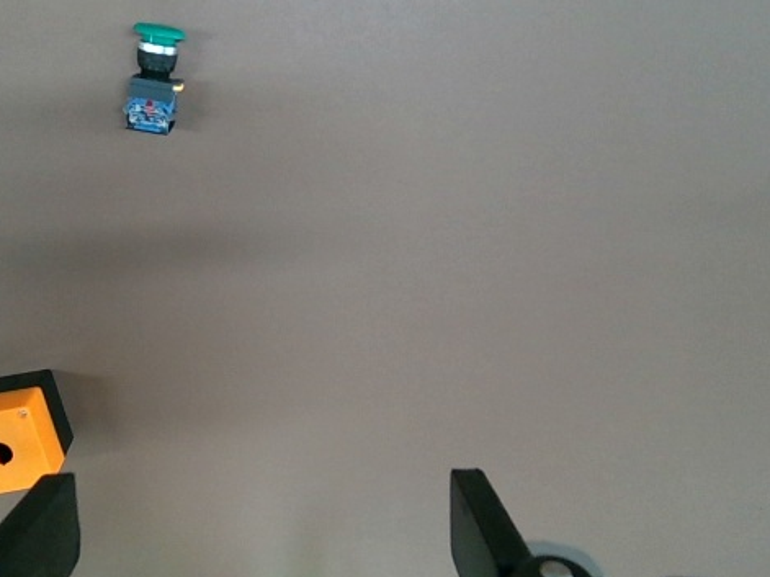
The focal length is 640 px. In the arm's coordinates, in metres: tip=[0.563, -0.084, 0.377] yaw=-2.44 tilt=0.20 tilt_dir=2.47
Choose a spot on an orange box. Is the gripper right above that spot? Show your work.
Orange box: at (5, 443)
Going straight down, the gripper lands at: (269, 182)
Gap right in the picture ≈ -0.224 m
Gap up in the picture ≈ -0.201 m
Picture right, in the arm's axes = (cos(yaw), sin(yaw)) = (cos(-2.44), sin(-2.44)) = (-0.764, -0.645)
Picture up, in the arm's axes = (-sin(yaw), cos(yaw)) = (0.645, -0.764)
Move = gap right * picture right + gap up * picture up = -0.224 * (-0.764, -0.645) + (-0.201) * (0.645, -0.764) = (0.041, 0.298) m
Goal = tip + move = (0.563, -0.084) + (0.041, 0.298) = (0.604, 0.214) m
Length of the move = sqrt(0.041^2 + 0.298^2) = 0.301 m
Lined up (within 0.02 m)? 0.301 >= 0.02, so no
